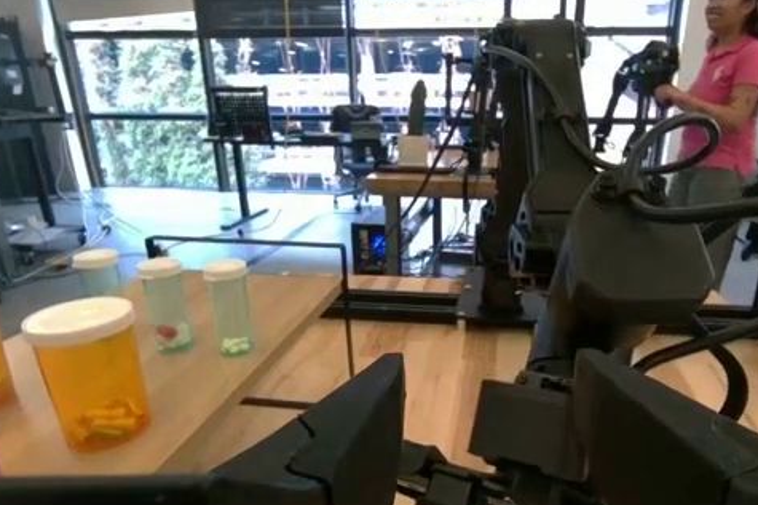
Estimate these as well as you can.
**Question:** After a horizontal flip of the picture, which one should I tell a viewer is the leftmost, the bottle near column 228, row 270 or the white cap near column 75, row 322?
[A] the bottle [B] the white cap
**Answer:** [A] the bottle

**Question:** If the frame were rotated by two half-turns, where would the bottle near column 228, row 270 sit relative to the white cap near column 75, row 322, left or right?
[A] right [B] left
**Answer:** [A] right

